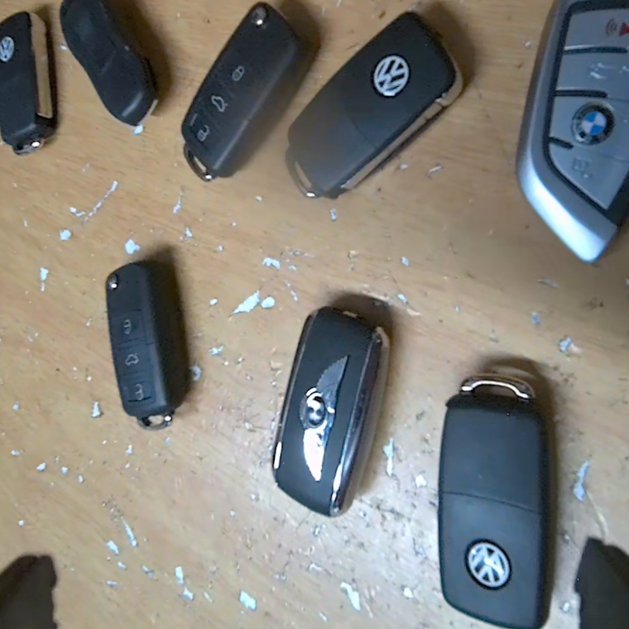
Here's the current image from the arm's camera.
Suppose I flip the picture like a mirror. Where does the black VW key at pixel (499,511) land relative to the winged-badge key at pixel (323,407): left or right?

left

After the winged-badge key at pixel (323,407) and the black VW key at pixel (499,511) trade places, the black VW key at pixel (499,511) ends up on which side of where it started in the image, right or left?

left

